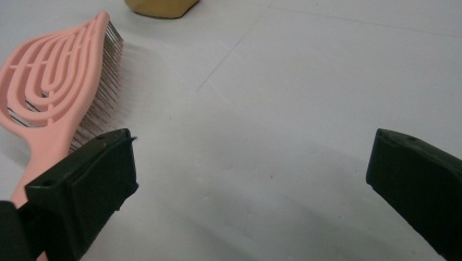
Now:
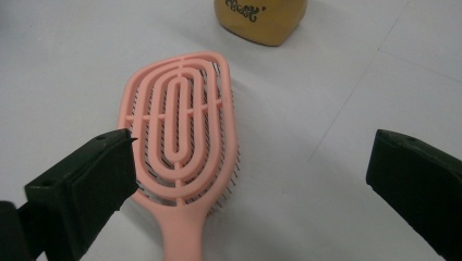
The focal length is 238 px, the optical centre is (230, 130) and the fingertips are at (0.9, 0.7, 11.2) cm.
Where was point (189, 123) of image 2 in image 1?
[67, 62]
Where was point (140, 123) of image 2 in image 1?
[22, 69]
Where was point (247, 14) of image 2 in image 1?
out of view
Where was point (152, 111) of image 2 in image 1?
[35, 61]
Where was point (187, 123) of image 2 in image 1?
[64, 62]
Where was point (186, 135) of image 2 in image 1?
[61, 69]
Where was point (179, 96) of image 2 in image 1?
[62, 47]
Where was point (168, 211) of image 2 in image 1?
[38, 131]
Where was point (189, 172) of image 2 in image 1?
[59, 95]
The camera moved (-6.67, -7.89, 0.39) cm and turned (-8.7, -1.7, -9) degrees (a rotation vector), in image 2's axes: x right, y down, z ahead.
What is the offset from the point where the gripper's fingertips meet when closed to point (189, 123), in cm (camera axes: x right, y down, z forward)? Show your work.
Same point in image 1: (67, 62)
Lens distortion: small
Without the rotation = (67, 62) rotated by (8.7, 1.7, 9) degrees = (83, -3)
Disparity in y = -3 - 123 = -126 px
Pixels from centre = -3 - 130 = -133 px
Depth = (focal length · move down - pixels from centre · move ahead) / disparity = (238 · (-7.89) - (-133) · 0.39) / (-126) = (-1877.82 - (-51.87)) / (-126) = -1825.95 / (-126) = 14.5 cm
Right of the camera = (x - centre x) · depth / focal length = (189 - 230) · 14.5 / 238 = -2.5 cm
Down from the camera = (y - centre y) · depth / focal length = (123 - 130) · 14.5 / 238 = -0.4 cm
Offset = (right, down, depth) - fingertips = (-2.5, -0.4, 14.5) - (0.9, 0.7, 11.2) = (-3.4, -1.1, 3.3) cm
Would closing now pinch that exact spot? no
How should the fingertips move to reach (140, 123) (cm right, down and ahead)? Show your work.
Same point in image 1: (22, 69)
Lens distortion: small
Without the rotation = (22, 69) rotated by (8.7, 1.7, 9) degrees = (37, -2)
Disparity in y = -2 - 123 = -125 px
Pixels from centre = -2 - 130 = -132 px
Depth = (focal length · move down - pixels from centre · move ahead) / disparity = (238 · (-7.89) - (-132) · 0.39) / (-125) = (-1877.82 - (-51.48)) / (-125) = -1826.34 / (-125) = 14.6 cm
Right of the camera = (x - centre x) · depth / focal length = (140 - 230) · 14.6 / 238 = -5.5 cm
Down from the camera = (y - centre y) · depth / focal length = (123 - 130) · 14.6 / 238 = -0.4 cm
Offset = (right, down, depth) - fingertips = (-5.5, -0.4, 14.6) - (0.9, 0.7, 11.2) = (-6.4, -1.1, 3.4) cm
Would closing now pinch that exact spot? no
